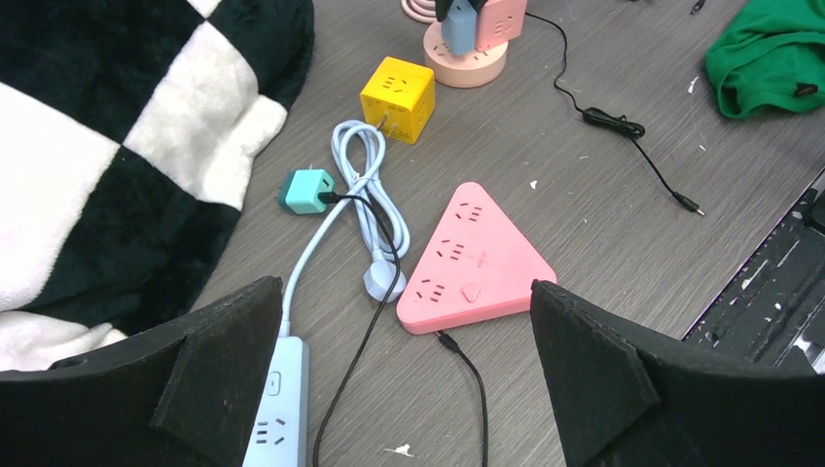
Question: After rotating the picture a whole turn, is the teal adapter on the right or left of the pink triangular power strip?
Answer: left

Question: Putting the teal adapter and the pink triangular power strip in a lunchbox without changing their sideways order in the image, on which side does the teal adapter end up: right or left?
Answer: left

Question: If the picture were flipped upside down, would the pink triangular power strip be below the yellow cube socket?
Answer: no

